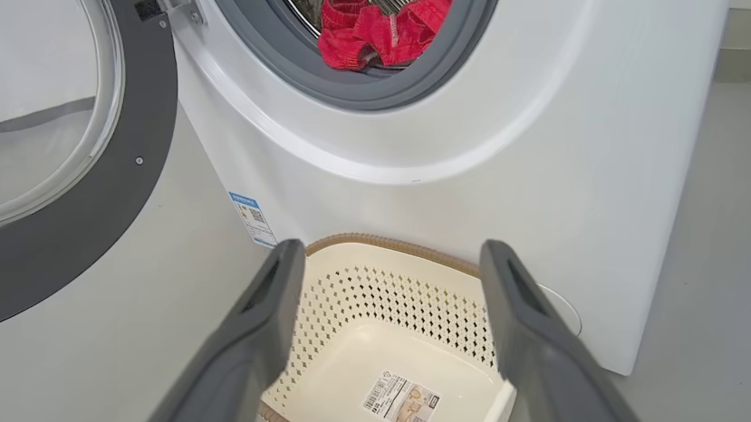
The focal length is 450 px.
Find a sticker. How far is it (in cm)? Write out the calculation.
Location: (400, 401)
Edge pixels: (372, 387), (430, 417)
Span in the image = √((430 - 372)² + (417 - 387)²) = 65 px
True span ≈ 7.4 cm
Distance = focal length · true span / span in the image = 450 · 7.4 / 65 = 51.2 cm
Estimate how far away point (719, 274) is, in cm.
55.6
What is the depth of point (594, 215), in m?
0.363
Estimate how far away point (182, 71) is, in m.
0.585
